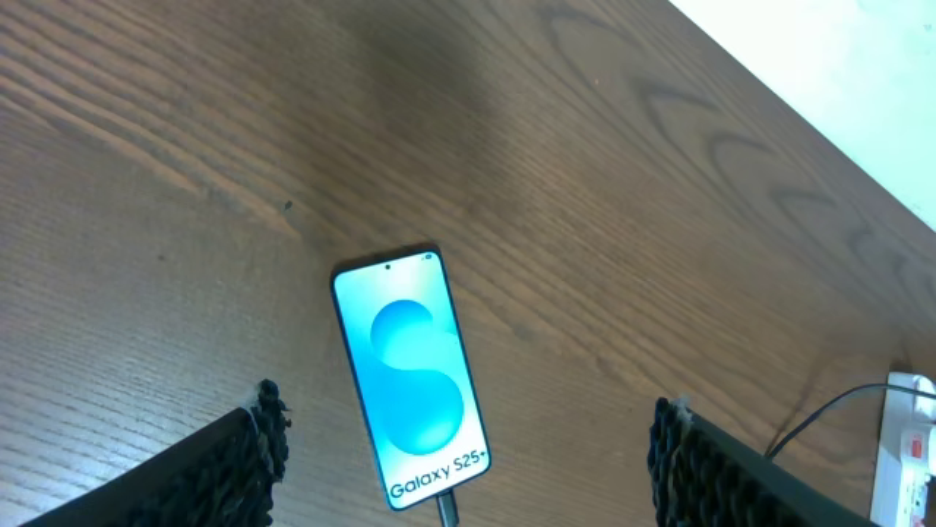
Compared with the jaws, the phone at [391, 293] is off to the left.
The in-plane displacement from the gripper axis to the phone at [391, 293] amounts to 5.1 cm to the left and 7.8 cm down.
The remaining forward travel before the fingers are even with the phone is 19.3 cm.
